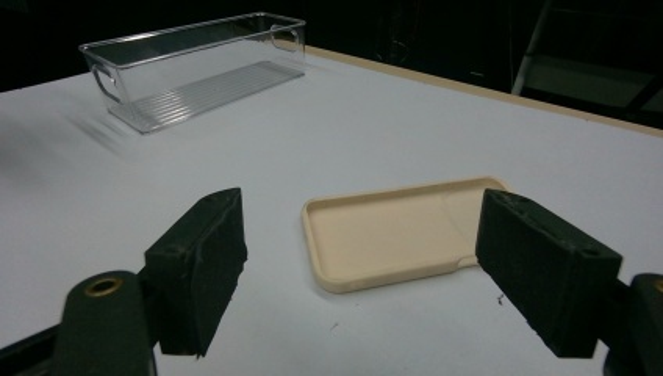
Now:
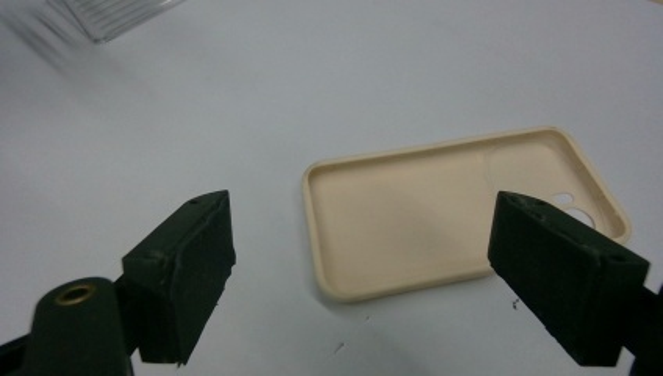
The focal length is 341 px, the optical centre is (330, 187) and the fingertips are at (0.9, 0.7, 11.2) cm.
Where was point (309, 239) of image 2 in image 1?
[308, 250]
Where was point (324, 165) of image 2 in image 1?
[318, 201]
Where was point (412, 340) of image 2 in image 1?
[396, 320]
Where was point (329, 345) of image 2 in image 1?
[325, 325]
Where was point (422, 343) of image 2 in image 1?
[406, 323]
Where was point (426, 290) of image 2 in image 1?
[405, 284]
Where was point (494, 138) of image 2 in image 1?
[447, 185]
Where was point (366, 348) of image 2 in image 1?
[358, 326]
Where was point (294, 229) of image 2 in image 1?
[295, 245]
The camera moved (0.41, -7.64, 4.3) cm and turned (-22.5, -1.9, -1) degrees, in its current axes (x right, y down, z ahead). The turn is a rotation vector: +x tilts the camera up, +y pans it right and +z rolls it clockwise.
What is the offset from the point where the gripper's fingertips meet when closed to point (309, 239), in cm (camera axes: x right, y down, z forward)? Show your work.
In image 1: (308, 250)
Lens distortion: small
Corrected for the turn = (308, 250) rotated by (22.5, 1.9, 1) degrees = (319, 114)
Shift in y = 114 - 239 = -125 px
Pixels from centre = 114 - 187 = -73 px
Depth = (focal length * move down - pixels from centre * move ahead) / shift = (341 * (-7.64) - (-73) * 4.3) / (-125) = (-2605.24 - (-313.9)) / (-125) = -2291.34 / (-125) = 18.3 cm
Right of the camera = (x - centre x) * depth / focal length = (309 - 330) * 18.3 / 341 = -1.1 cm
Down from the camera = (y - centre y) * depth / focal length = (239 - 187) * 18.3 / 341 = 2.8 cm
Offset = (right, down, depth) - fingertips = (-1.1, 2.8, 18.3) - (0.9, 0.7, 11.2) = (-2.0, 2.1, 7.1) cm
If I closed now, would that point be between the fingertips? no
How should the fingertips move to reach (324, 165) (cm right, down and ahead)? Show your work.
In image 1: (318, 201)
Lens distortion: small
Corrected for the turn = (318, 201) rotated by (22.5, 1.9, 1) degrees = (330, 62)
Shift in y = 62 - 165 = -103 px
Pixels from centre = 62 - 187 = -125 px
Depth = (focal length * move down - pixels from centre * move ahead) / shift = (341 * (-7.64) - (-125) * 4.3) / (-103) = (-2605.24 - (-537.5)) / (-103) = -2067.74 / (-103) = 20.1 cm
Right of the camera = (x - centre x) * depth / focal length = (324 - 330) * 20.1 / 341 = -0.4 cm
Down from the camera = (y - centre y) * depth / focal length = (165 - 187) * 20.1 / 341 = -1.3 cm
Offset = (right, down, depth) - fingertips = (-0.4, -1.3, 20.1) - (0.9, 0.7, 11.2) = (-1.3, -2.0, 8.9) cm
If I closed now, would that point be between the fingertips? no
